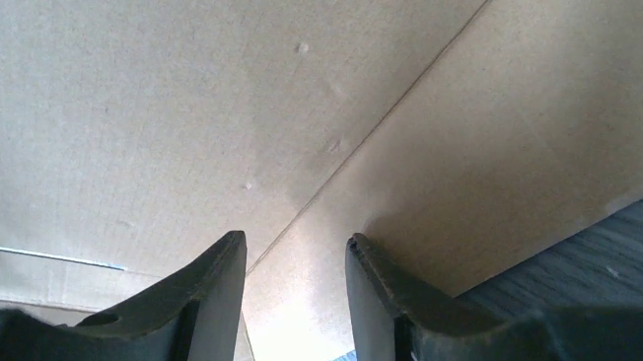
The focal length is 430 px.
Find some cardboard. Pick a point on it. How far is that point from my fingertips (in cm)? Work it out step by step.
Where the fingertips would meet: at (293, 242), depth ≈ 14.9 cm
Cardboard: at (561, 113), depth ≈ 9.7 cm
Forward = object depth - fingertip depth = 9.7 - 14.9 = -5.2 cm
Right of the fingertips ≈ 6.3 cm
Down from the fingertips ≈ -3.6 cm
Total distance = √(forward² + right² + down²) = √((-5.2)² + 6.3² + (-3.6)²) = 8.9 cm
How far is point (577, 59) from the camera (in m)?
0.09
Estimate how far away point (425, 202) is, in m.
0.13
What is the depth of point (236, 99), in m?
0.13
